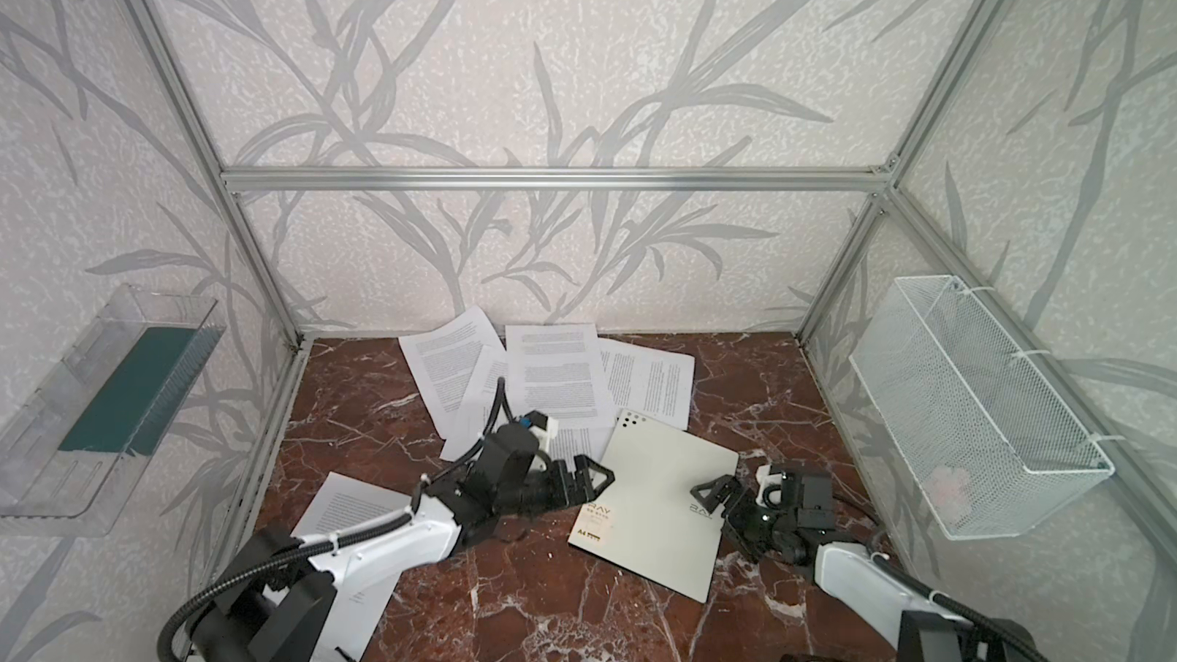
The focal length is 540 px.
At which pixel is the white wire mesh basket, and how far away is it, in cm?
(978, 451), 78.9 cm
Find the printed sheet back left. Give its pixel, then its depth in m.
(446, 352), 1.215 m
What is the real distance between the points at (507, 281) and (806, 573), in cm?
78.8
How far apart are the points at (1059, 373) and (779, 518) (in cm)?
38.5
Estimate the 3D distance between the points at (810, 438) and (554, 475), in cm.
62.1
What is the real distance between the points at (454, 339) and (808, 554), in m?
0.828
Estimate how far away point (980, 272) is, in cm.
81.1
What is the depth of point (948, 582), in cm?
87.4
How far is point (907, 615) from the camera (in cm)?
45.6
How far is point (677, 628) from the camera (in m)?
0.837
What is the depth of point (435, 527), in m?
0.580
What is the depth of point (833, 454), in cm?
104.6
